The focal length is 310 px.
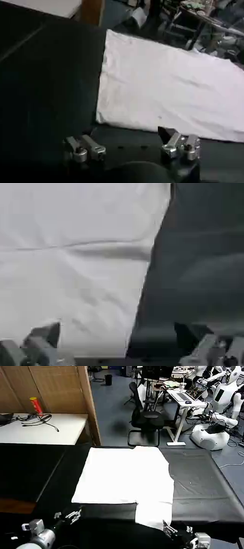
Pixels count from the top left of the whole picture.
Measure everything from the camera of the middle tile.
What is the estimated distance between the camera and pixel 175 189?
1.407 ft

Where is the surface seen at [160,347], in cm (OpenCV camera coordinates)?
(3.2, 6.2, 26.8)

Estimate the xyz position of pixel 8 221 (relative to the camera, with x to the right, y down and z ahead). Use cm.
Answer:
(-14.6, -6.8, 38.2)

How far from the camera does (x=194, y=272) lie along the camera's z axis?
324mm

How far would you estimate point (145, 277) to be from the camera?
1.054 feet

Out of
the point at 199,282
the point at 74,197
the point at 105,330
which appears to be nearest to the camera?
the point at 105,330

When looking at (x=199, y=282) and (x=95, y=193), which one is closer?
(x=199, y=282)

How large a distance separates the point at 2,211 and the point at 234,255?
11.68 inches

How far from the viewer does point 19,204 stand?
407 millimetres

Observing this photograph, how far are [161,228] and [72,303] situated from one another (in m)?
0.15

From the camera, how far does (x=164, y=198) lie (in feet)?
1.32

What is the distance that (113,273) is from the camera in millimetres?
317

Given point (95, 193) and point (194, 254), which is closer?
point (194, 254)

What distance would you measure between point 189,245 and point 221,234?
0.04m

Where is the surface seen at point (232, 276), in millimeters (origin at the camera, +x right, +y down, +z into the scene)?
(112, 2, 317)

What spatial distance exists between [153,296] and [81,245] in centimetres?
10.0

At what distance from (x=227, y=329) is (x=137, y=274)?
0.10m

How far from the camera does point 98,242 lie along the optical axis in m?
0.34

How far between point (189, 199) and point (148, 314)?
0.642ft

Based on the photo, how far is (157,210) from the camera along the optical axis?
0.38 meters

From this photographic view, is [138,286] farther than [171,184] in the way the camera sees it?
No

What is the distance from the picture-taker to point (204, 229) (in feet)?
1.21

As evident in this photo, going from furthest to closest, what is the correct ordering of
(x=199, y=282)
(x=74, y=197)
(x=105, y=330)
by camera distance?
(x=74, y=197)
(x=199, y=282)
(x=105, y=330)
